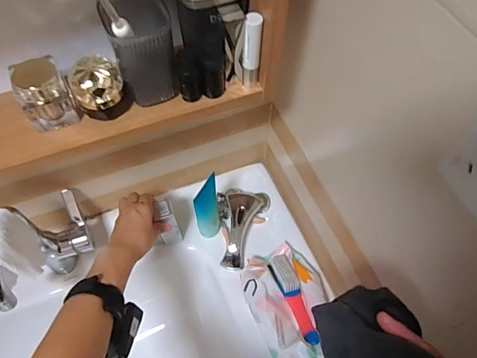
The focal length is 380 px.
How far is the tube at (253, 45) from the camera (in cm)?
38.4
